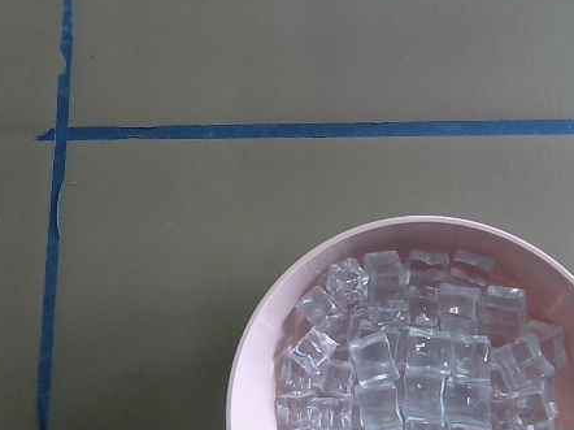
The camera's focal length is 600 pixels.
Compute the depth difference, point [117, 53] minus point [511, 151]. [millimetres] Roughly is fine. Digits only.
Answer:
60
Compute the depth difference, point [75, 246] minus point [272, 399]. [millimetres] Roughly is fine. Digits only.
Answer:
87
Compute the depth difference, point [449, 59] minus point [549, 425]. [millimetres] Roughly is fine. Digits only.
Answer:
75
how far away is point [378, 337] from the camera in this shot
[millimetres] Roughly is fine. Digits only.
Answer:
344
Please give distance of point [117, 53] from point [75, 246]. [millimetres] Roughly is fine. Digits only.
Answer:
144
